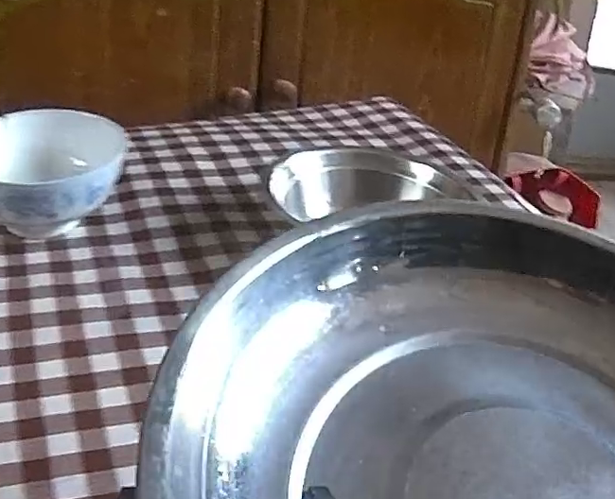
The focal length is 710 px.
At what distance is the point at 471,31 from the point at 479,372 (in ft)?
2.602

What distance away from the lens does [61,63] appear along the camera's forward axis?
2.486 feet

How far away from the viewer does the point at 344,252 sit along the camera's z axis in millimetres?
210

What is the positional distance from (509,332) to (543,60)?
1.036 m

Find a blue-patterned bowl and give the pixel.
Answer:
(38, 169)

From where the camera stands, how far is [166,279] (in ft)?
1.523

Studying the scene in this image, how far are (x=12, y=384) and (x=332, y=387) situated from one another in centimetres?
23.7

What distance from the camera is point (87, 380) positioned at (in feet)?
1.209

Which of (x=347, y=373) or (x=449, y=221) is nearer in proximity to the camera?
(x=347, y=373)

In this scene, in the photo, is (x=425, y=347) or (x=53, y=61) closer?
(x=425, y=347)

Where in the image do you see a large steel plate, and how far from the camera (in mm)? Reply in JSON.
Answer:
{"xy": [494, 380], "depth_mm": 207}

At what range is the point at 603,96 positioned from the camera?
6.141 ft

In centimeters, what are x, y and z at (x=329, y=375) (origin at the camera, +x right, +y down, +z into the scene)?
(0.6, 3.5, 19.4)

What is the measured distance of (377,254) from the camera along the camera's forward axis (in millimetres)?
217

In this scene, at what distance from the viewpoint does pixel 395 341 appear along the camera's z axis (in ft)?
0.681

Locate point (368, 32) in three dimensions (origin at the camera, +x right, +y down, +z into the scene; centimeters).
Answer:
(8.0, -27.5, 86.3)

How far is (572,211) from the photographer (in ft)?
4.364

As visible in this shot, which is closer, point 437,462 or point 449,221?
point 437,462

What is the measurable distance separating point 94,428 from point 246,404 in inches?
7.67
